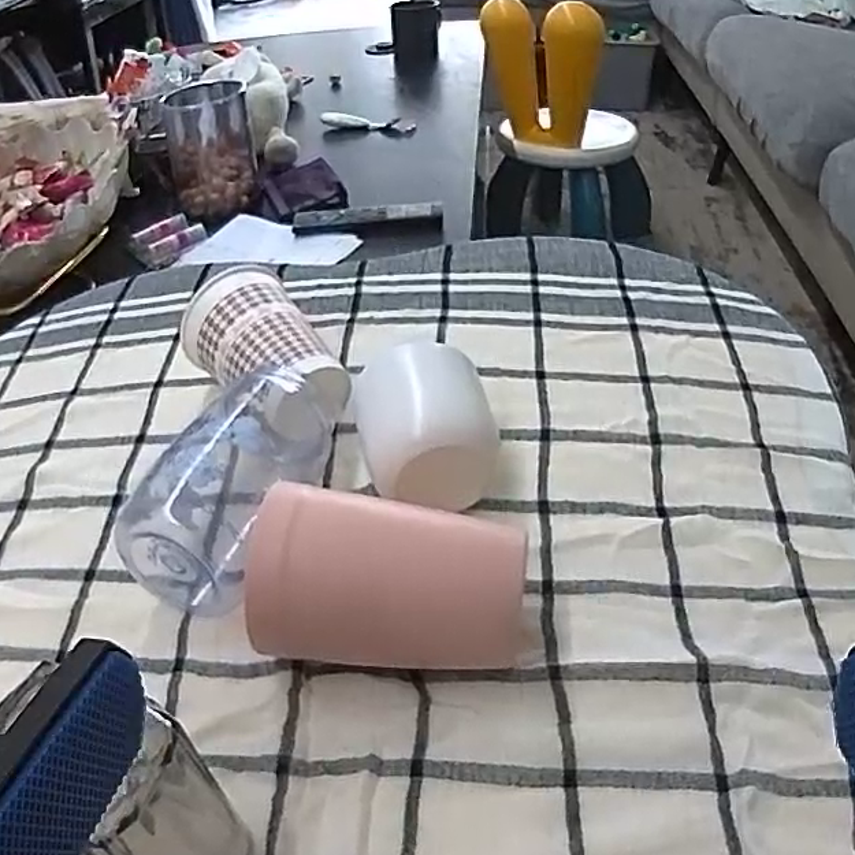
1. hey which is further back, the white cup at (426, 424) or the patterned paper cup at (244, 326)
patterned paper cup
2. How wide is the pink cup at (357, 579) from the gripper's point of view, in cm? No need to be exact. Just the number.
7
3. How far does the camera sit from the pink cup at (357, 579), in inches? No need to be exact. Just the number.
12
